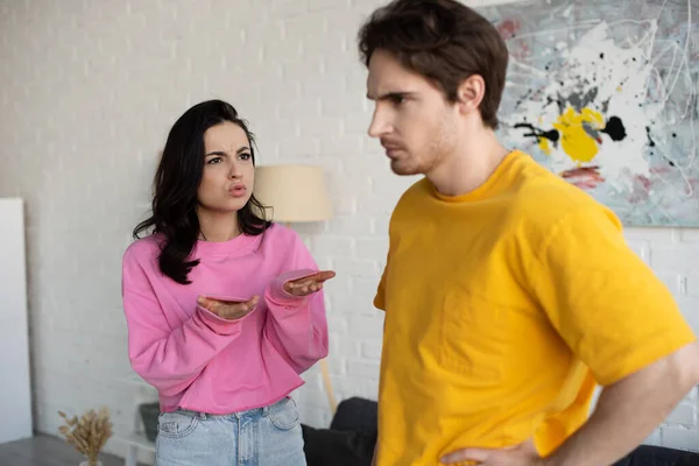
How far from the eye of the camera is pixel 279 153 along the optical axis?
3.62 metres

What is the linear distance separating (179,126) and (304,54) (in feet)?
5.14

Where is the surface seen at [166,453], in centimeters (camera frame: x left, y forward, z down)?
(44, 191, 53)

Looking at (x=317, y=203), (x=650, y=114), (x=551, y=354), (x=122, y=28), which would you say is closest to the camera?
(x=551, y=354)

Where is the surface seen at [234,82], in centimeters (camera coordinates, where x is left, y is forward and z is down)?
(55, 376, -72)

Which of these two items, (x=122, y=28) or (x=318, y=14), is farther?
(x=122, y=28)

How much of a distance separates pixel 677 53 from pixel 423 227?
5.37ft

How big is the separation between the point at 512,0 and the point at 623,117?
0.60 m

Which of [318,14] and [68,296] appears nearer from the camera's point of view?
[318,14]

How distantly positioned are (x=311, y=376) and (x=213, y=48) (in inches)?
64.9

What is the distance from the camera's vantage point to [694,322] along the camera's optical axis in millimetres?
2598

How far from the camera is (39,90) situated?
4762 mm

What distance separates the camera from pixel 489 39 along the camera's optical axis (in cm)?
118

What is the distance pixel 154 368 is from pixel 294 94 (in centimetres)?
194

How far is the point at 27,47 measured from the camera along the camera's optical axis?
480cm

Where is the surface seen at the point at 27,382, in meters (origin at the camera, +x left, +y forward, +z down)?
(1.98, 4.86, 0.92)

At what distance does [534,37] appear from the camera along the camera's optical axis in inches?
111

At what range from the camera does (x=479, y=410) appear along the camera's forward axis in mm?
1152

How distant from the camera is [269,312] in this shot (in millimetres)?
2012

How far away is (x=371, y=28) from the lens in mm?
1232

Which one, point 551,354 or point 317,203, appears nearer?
point 551,354

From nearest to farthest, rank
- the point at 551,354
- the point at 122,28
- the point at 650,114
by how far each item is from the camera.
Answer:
the point at 551,354
the point at 650,114
the point at 122,28

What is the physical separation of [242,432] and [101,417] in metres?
2.09
